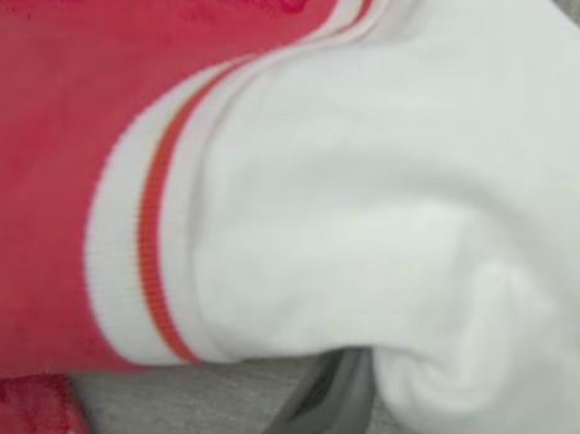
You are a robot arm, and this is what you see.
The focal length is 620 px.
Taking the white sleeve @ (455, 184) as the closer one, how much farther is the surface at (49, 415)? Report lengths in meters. That's about 0.052 m.
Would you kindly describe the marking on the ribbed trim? It has a narrow orange-red stripe running along it.
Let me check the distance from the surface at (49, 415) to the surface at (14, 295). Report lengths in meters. Just about 0.043 m.
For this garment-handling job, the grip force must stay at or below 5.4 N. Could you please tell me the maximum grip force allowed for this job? 5.4 N
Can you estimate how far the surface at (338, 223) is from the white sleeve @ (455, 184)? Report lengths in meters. I'd say 0.019 m.
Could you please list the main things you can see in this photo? There is red and white fabric with a ribbed trim, a dark grey gripper part and a grey surface.
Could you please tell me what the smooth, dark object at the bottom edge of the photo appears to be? It appears to be a finger of the gripper.
